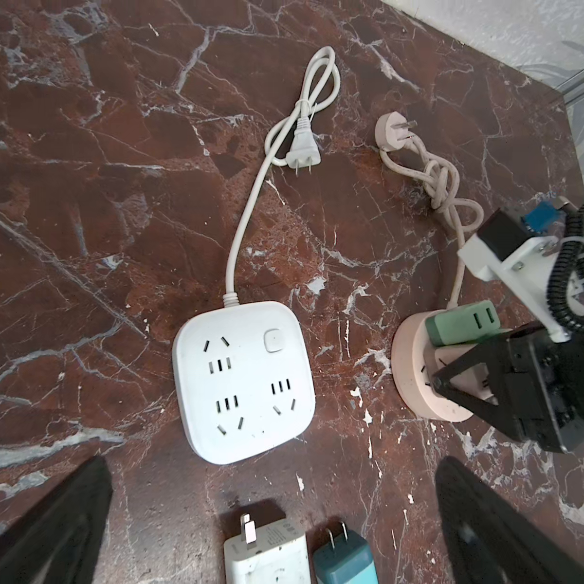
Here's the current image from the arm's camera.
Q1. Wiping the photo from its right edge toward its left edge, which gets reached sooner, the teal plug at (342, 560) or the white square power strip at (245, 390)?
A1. the teal plug

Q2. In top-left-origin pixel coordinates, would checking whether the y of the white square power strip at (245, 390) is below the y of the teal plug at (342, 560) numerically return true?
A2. yes

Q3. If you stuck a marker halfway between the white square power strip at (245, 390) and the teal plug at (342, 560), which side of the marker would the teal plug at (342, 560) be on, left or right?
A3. right

